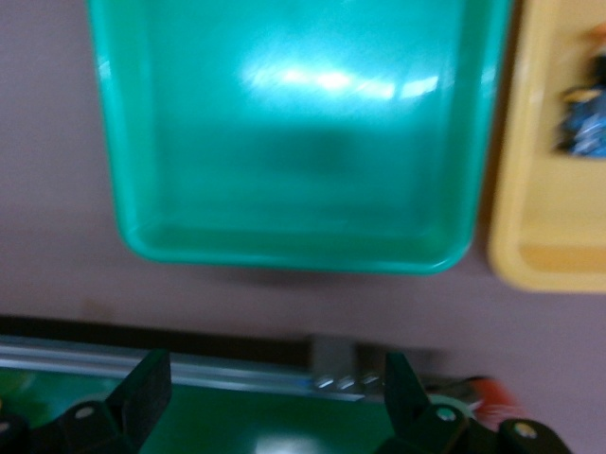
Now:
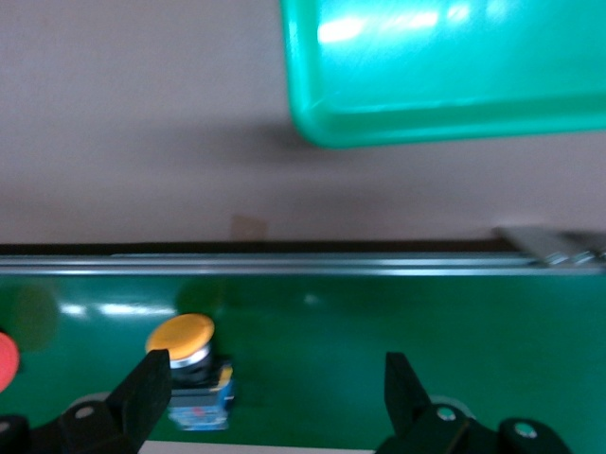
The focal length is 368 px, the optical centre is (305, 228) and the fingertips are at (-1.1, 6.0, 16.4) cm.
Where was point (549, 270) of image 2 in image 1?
[315, 392]
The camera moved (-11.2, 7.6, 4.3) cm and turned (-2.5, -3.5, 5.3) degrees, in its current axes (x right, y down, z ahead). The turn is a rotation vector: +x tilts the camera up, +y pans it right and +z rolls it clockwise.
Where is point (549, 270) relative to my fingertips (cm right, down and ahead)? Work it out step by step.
In image 1: (315, 392)
Lens distortion: small
With the camera's turn undone = (315, 392) rotated by (2.5, 3.5, -5.3) degrees = (351, 371)
Disparity in x = 351 − 549 = -198 px
Pixels from centre = 351 − 305 = 46 px
Depth = (focal length × move right − pixels from centre × move ahead) ÷ disparity = (368 × (-11.2) − 46 × 4.3) ÷ (-198) = (-4121.6 − 197.8) ÷ (-198) = -4319.4 ÷ (-198) = 21.8 cm
Right of the camera ≈ 14.7 cm
Down from the camera ≈ 2.5 cm
Offset = (right, down, depth) − fingertips = (14.7, 2.5, 21.8) − (-1.1, 6.0, 16.4) = (15.8, -3.5, 5.4) cm
Between the fingers? no
